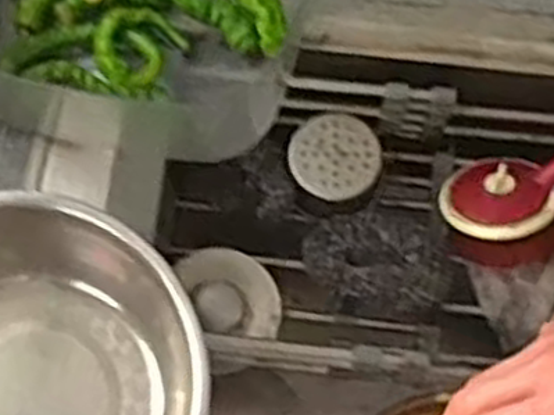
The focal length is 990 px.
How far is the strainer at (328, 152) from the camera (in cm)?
66.9
